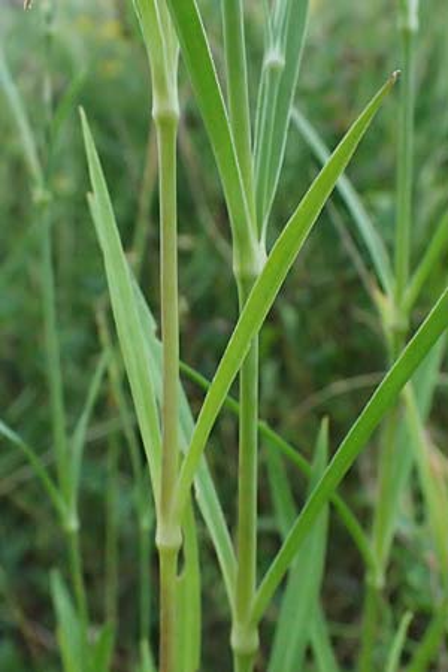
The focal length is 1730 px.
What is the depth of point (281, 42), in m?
0.294
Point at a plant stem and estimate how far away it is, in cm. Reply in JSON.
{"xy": [54, 356], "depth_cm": 38.9}
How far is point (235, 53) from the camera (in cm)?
27.3
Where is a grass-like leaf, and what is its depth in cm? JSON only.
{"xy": [271, 287], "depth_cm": 27.6}
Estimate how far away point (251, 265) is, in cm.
28.6
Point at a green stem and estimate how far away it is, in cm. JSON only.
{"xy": [405, 157], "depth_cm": 35.2}
